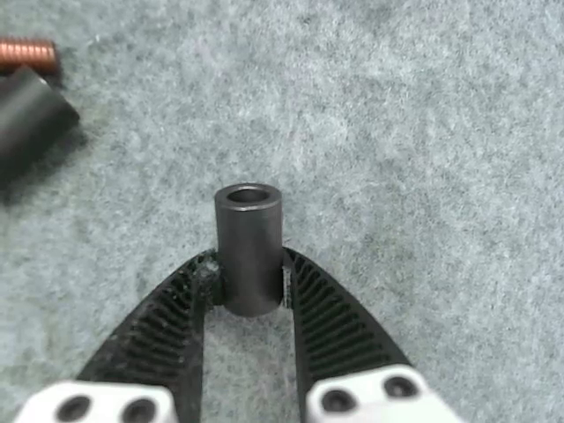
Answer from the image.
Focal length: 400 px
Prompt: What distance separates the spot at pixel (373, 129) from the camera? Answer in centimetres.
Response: 15.4 centimetres

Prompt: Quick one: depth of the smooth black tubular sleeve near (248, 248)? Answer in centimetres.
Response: 10.9 centimetres

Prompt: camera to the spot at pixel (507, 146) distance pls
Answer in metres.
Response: 0.180 metres

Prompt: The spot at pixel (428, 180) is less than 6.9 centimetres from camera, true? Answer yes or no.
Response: no

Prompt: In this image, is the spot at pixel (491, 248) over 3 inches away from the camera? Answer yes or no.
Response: yes

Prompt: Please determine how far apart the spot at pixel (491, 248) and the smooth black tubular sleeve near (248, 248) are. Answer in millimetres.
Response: 123 millimetres

